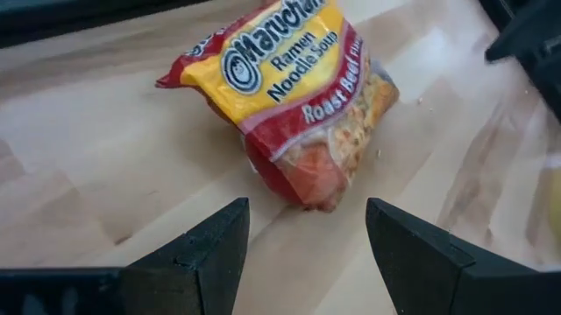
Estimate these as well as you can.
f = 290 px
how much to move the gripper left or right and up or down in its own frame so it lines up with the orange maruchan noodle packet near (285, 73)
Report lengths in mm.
Move 9 millimeters left and 47 millimeters up.
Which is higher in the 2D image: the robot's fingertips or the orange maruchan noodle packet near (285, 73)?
In the 2D image, the orange maruchan noodle packet near (285, 73) appears higher than the robot's fingertips.
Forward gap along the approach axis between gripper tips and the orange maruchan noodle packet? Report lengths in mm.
55 millimeters ahead.
